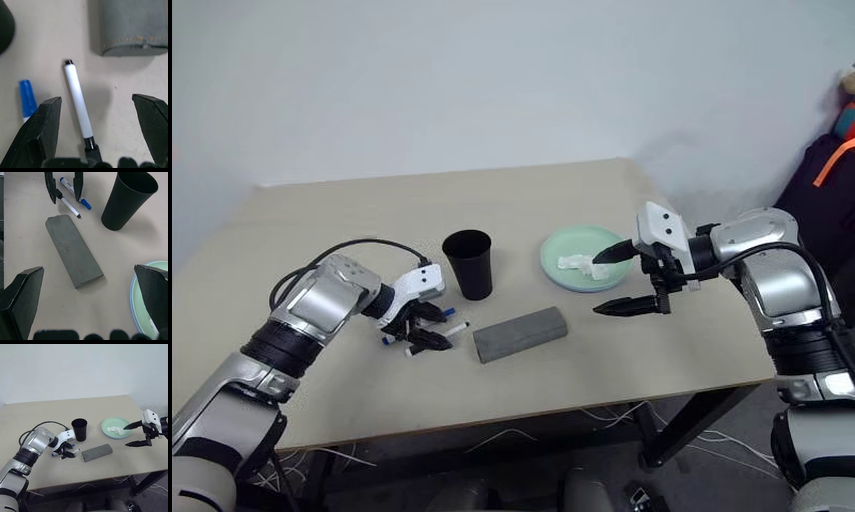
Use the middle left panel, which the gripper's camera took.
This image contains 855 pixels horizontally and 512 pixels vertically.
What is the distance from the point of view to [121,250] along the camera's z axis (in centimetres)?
31.4

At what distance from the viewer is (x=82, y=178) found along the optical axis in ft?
0.985

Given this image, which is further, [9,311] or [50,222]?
[50,222]

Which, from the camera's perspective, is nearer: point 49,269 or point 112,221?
point 49,269

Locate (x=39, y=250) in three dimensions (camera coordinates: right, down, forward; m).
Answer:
(-0.087, -0.011, 0.262)

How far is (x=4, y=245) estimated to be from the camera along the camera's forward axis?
25.2cm

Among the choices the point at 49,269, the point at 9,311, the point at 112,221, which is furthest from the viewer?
the point at 112,221

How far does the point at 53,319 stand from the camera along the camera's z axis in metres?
0.212

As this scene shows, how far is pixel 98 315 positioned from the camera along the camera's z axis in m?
0.232

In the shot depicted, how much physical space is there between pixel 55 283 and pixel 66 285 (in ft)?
0.062

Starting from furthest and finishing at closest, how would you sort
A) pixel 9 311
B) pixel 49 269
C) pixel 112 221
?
pixel 112 221 → pixel 49 269 → pixel 9 311

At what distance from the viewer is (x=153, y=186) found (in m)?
0.260

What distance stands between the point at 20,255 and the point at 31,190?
186 mm

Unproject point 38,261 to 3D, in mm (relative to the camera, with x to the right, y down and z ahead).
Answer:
(-86, 10, 251)

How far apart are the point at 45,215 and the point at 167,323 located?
11.72 inches

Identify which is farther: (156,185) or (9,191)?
(9,191)

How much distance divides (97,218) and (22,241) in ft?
0.609

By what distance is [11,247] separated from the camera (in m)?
0.253

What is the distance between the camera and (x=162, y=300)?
7.6 centimetres

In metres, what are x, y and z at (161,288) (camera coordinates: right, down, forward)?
(0.042, 0.017, 0.077)

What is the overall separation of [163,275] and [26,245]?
0.243m

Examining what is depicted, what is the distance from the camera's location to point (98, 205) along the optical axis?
36.7 cm
